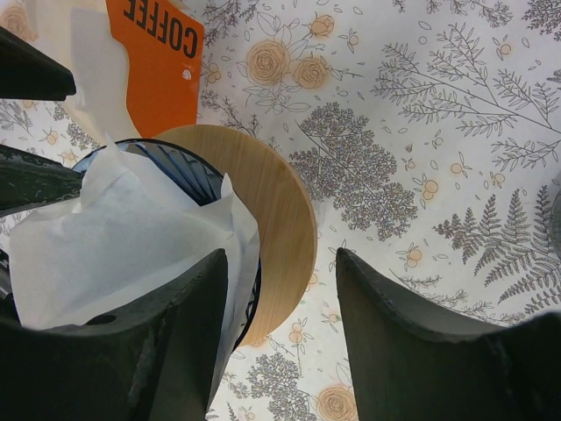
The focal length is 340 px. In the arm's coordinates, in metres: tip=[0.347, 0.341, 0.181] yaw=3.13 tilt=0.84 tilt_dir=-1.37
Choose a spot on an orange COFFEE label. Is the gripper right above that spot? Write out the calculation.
Orange COFFEE label: pixel (160, 39)
Where the gripper would land: (291, 250)
Gap right in the image ≈ -0.119 m
Gap up in the image ≈ 0.150 m
Image right, in the arm's axes = (cos(yaw), sin(yaw)) = (cos(3.13), sin(3.13)) = (-1.000, 0.012)
Image up, in the arm's axes = (-sin(yaw), cos(yaw)) = (-0.012, -1.000)
Move = gap right × image right + gap up × image up = -0.119 × (-1.000, 0.012) + 0.150 × (-0.012, -1.000) = (0.117, -0.151) m
New position = tip + move = (0.347, 0.341) + (0.117, -0.151) = (0.464, 0.190) m
Distance to move = √(0.117² + (-0.151)²) = 0.191 m
Lined up (within 0.02 m)? 0.191 ≥ 0.02, so no
